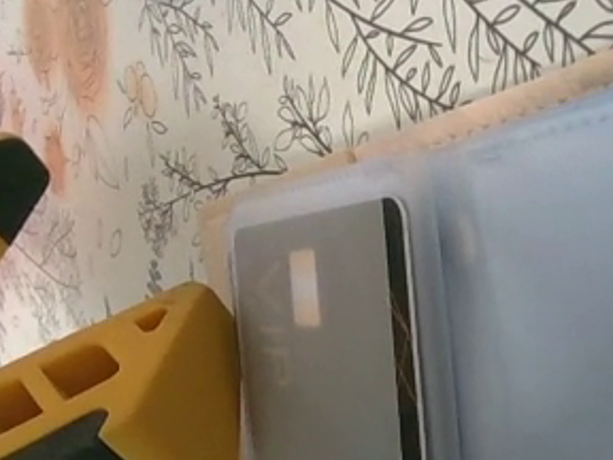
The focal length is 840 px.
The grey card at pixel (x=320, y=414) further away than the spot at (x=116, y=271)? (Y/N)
N
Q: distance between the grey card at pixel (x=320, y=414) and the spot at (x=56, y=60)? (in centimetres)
16.4 cm
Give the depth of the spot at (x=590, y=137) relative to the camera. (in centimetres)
8.0 cm
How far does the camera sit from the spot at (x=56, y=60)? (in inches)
10.1 in
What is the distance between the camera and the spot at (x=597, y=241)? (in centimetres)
7.9 cm
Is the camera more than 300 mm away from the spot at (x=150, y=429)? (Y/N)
N
